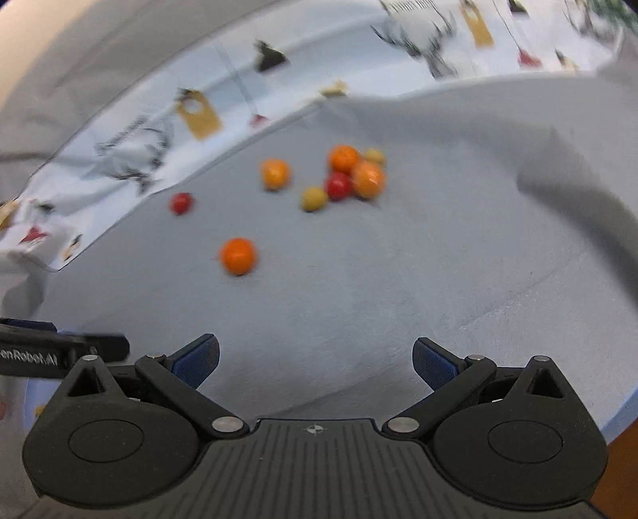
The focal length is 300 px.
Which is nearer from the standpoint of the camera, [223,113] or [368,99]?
[368,99]

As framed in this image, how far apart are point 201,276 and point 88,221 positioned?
441mm

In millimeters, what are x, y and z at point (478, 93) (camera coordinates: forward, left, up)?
(378, -267, 288)

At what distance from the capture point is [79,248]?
1.563ft

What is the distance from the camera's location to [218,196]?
390 mm

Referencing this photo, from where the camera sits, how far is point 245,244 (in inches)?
11.50

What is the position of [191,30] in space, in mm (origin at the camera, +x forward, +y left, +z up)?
(360, 218, 413)

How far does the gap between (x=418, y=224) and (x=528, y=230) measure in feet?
0.356

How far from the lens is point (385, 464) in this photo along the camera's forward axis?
45mm

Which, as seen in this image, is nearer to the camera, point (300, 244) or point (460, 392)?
point (460, 392)

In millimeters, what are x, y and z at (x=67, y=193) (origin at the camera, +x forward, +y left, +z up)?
(467, 544, 164)

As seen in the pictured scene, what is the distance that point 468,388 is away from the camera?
6.9 centimetres

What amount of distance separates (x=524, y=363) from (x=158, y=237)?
450 millimetres

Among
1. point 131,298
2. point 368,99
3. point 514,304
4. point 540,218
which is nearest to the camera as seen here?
point 514,304

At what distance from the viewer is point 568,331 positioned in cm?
16.8

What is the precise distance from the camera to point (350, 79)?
1.471 ft

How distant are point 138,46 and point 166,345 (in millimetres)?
513

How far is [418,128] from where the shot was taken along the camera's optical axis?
1.099ft

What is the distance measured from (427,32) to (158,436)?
2.126ft

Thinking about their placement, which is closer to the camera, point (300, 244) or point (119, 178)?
point (300, 244)

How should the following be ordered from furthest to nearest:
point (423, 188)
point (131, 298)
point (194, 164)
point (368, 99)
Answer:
point (194, 164) → point (368, 99) → point (131, 298) → point (423, 188)

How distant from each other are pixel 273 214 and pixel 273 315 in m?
0.128

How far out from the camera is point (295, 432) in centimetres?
5.5
